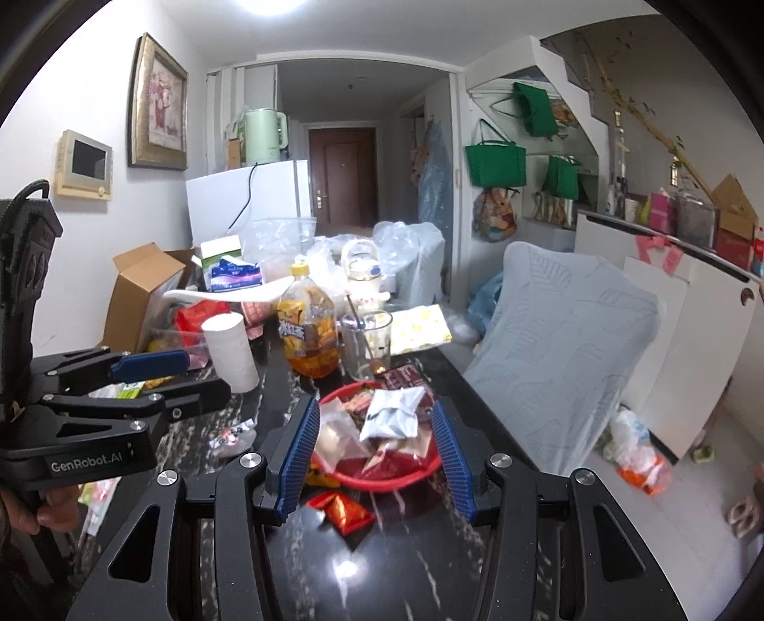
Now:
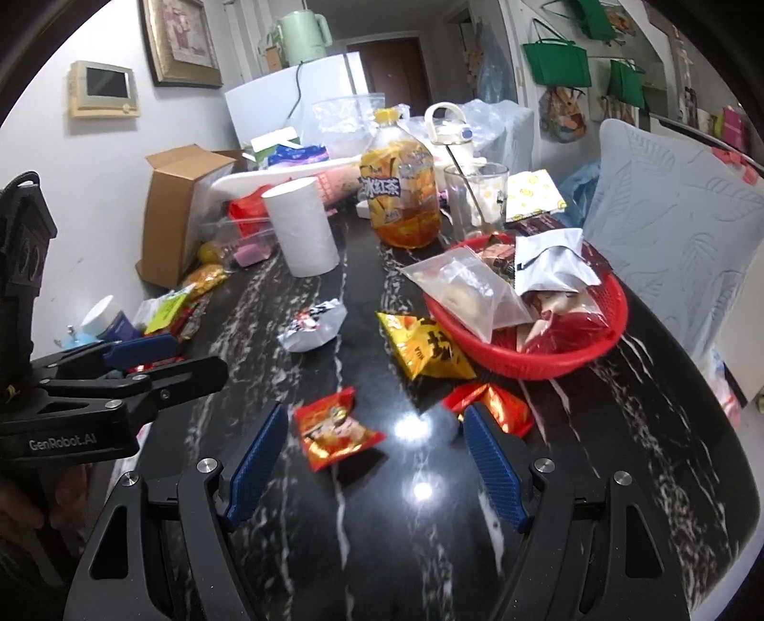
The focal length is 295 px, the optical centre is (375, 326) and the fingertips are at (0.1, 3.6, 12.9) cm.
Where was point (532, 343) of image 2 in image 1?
[370, 470]
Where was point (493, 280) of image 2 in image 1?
[345, 429]
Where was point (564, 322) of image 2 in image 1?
[395, 457]
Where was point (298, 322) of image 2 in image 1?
[223, 436]
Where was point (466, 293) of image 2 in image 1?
[327, 435]
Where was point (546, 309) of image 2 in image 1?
[380, 449]
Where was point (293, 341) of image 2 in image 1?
[219, 450]
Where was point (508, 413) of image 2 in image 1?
[347, 512]
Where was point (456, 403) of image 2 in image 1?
[316, 504]
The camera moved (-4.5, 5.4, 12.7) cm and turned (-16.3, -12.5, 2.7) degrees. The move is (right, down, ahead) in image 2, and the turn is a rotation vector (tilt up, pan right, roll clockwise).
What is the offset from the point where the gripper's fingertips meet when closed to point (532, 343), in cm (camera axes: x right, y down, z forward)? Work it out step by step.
In image 1: (370, 470)
Lens distortion: too large to triangulate
Depth ≈ 18.6 cm
Right of the camera ≈ 11.0 cm
Down from the camera ≈ 1.2 cm
Offset = (right, down, depth) - fingertips = (11.0, 1.2, 18.6) - (0.1, 3.6, 12.9) = (10.9, -2.4, 5.7) cm
Would closing now pinch that exact spot? no
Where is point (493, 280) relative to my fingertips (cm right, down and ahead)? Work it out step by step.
In image 1: (345, 429)
Lens distortion: too large to triangulate
Depth ≈ 18.3 cm
Right of the camera ≈ 7.8 cm
Down from the camera ≈ -3.0 cm
Offset = (right, down, depth) - fingertips = (7.8, -3.0, 18.3) - (0.1, 3.6, 12.9) = (7.7, -6.6, 5.4) cm
Would closing now pinch that exact spot? no
